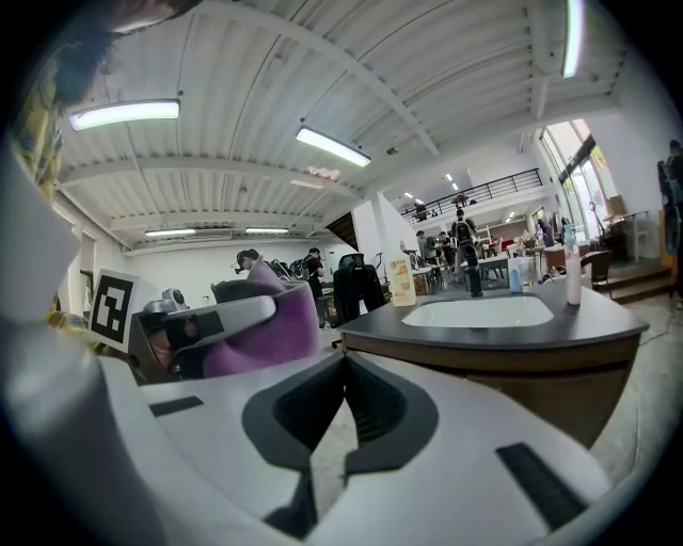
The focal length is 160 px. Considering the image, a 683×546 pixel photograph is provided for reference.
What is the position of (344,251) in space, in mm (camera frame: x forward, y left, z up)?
(5166, 10, 706)

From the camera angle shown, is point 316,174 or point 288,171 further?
point 316,174

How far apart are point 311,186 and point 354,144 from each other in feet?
3.684

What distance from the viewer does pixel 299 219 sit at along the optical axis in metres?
4.452

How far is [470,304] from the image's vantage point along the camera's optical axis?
0.493 metres

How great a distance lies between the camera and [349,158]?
2.070 metres

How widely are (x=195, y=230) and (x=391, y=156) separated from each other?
4771 millimetres

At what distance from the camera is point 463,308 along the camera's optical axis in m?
0.495

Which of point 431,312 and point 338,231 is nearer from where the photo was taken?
point 431,312

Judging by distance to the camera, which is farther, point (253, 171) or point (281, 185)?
point (281, 185)

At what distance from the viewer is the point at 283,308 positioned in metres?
0.168

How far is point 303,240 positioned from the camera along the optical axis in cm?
526.6

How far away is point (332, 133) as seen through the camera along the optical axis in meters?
1.897

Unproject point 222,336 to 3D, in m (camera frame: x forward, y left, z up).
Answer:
(0.121, 0.110, -0.057)

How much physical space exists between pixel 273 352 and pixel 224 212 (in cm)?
441.6

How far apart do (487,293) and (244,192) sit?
383.7 centimetres

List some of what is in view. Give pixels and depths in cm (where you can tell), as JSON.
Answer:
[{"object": "cloth", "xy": [267, 326], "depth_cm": 15.7}, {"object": "cabinet", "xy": [535, 368]}]

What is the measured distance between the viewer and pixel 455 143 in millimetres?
2034
